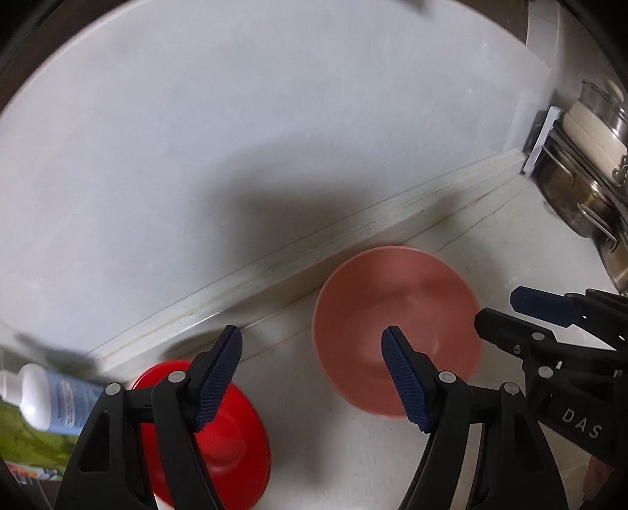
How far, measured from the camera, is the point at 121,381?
0.585 ft

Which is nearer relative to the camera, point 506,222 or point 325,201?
point 325,201

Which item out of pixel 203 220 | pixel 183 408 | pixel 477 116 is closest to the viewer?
pixel 183 408

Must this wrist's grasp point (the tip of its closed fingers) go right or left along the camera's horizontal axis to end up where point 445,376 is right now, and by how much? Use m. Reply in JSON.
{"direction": "right", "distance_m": 0.048}

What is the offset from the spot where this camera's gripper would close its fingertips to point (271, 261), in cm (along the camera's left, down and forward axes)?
(3.0, -3.8, 5.3)

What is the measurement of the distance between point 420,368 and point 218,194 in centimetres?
12.6

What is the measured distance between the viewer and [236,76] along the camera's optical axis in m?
0.076

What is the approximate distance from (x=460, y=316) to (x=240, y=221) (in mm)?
175

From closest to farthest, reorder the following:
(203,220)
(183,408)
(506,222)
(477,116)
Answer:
1. (183,408)
2. (203,220)
3. (477,116)
4. (506,222)

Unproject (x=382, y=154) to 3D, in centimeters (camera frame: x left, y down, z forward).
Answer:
(-5.1, -8.0, 15.4)

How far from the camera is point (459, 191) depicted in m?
0.230

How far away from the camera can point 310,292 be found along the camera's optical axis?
0.732 feet

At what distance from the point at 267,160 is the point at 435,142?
0.148 metres

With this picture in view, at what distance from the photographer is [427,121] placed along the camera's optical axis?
145 millimetres

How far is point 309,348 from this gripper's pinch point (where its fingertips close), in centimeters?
7.7

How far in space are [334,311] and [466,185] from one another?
22.0 centimetres

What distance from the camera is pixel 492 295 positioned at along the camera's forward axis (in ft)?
0.662

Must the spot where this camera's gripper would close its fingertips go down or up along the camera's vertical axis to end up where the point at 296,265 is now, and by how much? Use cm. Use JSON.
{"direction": "up", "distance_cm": 3.5}

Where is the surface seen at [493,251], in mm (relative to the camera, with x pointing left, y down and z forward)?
(-220, -17, 230)

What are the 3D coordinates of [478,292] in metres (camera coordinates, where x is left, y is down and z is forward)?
(-0.175, 0.027, 0.207)

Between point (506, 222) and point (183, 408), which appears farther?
point (506, 222)

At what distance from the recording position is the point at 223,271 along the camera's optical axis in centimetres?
16.7

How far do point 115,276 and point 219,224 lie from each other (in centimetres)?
7.9

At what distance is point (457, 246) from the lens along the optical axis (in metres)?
0.238

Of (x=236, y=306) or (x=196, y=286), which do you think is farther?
(x=236, y=306)

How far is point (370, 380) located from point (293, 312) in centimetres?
9.3

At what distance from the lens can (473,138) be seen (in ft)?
0.611
